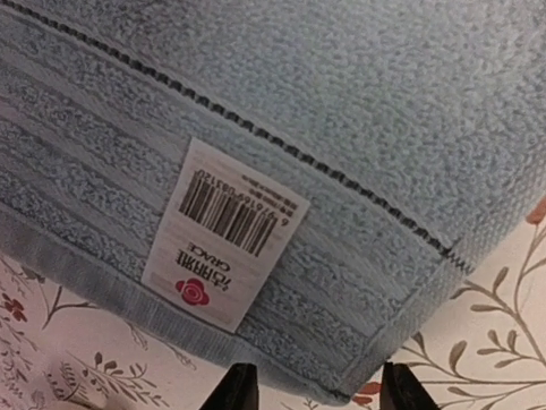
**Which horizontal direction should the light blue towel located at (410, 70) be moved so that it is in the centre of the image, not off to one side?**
left

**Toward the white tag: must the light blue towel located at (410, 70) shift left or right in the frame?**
left

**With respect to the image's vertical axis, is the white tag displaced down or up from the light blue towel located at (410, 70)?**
down

